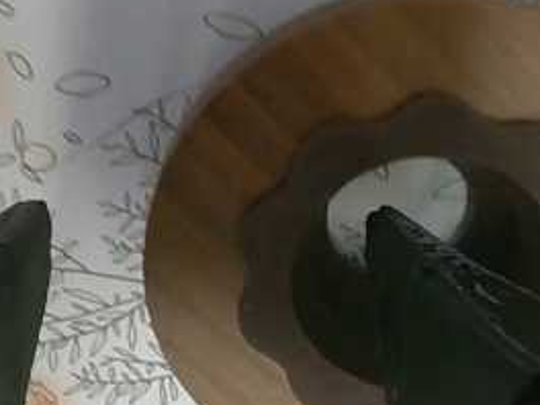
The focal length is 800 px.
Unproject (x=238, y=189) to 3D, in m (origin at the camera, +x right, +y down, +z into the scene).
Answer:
(-0.006, -0.002, 0.135)

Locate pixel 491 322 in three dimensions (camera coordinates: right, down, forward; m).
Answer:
(0.024, 0.013, 0.091)

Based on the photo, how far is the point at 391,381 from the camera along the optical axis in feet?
0.430

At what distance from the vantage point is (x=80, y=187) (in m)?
0.165

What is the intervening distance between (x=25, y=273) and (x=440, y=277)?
0.065m

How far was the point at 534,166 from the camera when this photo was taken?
13.5 centimetres

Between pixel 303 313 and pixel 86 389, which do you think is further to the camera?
pixel 86 389

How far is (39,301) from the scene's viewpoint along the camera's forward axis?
14.1cm

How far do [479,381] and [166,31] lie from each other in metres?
0.091

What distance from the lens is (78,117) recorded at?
158 millimetres

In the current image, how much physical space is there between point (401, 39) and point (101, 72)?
61 mm

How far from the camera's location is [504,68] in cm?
12.8

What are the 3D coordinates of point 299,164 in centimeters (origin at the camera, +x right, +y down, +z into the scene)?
(0.5, -0.7, 13.3)

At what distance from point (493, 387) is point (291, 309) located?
0.063 meters

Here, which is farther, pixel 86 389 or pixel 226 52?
pixel 86 389

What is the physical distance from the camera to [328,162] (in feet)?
0.437

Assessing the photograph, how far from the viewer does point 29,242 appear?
0.131 m

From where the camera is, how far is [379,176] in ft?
0.542

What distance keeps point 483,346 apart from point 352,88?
53 millimetres

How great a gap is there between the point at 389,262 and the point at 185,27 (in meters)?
0.059
